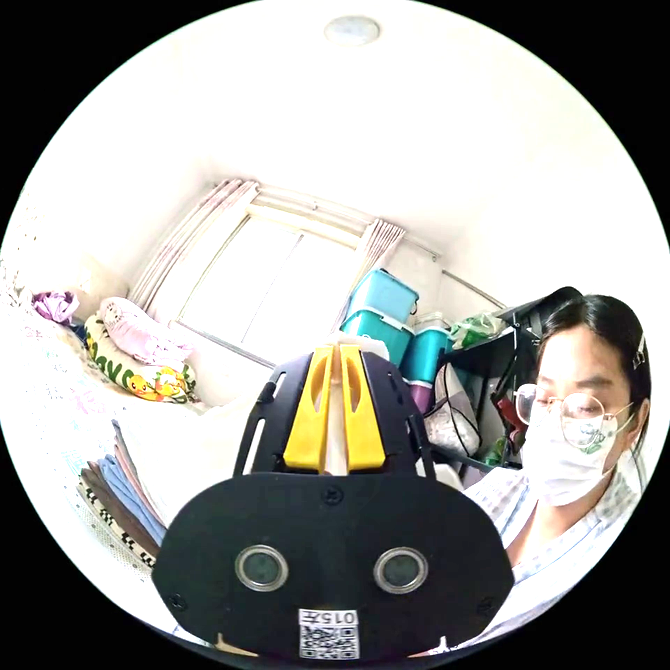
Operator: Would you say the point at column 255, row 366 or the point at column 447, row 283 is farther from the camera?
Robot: point at column 447, row 283
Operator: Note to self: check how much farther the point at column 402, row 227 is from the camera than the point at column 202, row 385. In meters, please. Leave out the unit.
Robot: 0.64
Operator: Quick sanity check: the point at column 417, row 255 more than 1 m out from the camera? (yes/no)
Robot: yes
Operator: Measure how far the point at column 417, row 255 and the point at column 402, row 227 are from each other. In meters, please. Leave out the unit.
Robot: 0.40
